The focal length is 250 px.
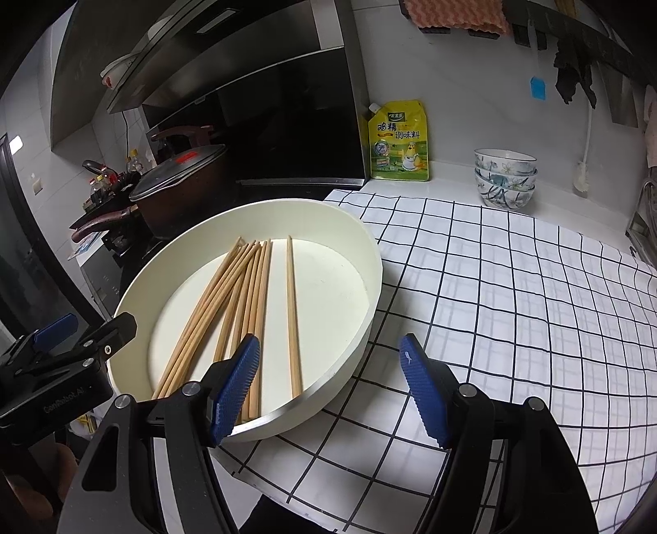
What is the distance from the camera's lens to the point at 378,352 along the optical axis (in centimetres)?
22.3

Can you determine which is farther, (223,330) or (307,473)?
(223,330)

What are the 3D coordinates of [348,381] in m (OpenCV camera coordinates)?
(0.016, 0.088, 0.207)

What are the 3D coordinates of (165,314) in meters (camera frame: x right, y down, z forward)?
(-0.211, 0.044, 0.272)

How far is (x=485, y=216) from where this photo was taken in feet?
1.08

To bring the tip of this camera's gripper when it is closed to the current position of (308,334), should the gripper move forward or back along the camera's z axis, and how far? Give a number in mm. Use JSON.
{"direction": "forward", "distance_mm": 95}

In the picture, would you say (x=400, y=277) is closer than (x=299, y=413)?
No

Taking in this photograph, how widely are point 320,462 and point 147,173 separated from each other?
47.0 cm

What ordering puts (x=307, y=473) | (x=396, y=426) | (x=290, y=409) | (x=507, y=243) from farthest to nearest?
(x=507, y=243), (x=396, y=426), (x=307, y=473), (x=290, y=409)

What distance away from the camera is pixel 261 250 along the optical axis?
1.064 feet

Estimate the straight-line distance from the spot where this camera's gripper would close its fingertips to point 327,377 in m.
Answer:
0.02

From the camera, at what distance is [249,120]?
50.6cm

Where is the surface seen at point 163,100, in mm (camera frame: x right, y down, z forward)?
(-564, -610, 546)

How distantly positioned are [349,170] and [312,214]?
26.2 cm

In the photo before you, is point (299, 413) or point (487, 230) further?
point (487, 230)

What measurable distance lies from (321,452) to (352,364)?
80 millimetres

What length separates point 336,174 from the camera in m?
0.52

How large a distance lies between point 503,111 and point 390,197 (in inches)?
12.05

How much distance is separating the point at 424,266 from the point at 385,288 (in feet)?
0.20

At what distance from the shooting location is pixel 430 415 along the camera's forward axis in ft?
0.23

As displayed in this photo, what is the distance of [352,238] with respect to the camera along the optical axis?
259 millimetres

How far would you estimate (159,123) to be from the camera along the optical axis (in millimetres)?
625

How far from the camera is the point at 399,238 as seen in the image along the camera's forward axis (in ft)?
1.11

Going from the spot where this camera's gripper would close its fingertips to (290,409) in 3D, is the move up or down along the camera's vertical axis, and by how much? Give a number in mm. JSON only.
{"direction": "down", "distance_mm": 32}

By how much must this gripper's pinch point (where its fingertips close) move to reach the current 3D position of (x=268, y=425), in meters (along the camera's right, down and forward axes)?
(-0.036, 0.045, -0.007)

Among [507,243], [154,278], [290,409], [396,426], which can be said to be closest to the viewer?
[290,409]

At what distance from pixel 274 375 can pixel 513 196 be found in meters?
0.41
